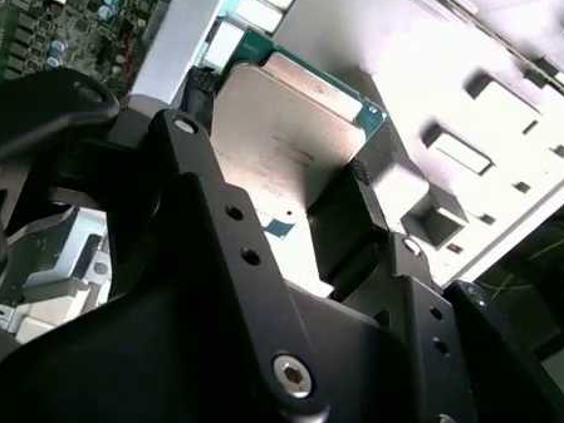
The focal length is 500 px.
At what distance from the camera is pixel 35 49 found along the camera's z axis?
326mm

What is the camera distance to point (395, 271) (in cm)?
11.7

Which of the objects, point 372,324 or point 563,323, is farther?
point 563,323

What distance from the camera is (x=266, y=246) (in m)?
0.09

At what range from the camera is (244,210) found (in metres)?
0.09

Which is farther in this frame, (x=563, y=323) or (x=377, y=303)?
(x=563, y=323)

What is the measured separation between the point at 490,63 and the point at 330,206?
0.892 ft

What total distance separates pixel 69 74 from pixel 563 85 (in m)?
0.35

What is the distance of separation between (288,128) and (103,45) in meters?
0.24

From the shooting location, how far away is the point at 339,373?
0.08m

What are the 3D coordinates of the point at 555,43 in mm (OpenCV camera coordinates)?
(188, -116, 364)

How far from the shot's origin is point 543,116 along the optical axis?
393mm

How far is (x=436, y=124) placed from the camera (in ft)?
1.29

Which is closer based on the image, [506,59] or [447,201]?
[506,59]

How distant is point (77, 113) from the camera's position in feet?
0.32

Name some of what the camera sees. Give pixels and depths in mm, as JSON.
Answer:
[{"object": "cpu", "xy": [278, 138], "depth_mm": 145}]

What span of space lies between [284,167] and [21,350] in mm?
102

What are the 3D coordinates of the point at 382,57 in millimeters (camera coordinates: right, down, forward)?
(70, -108, 362)
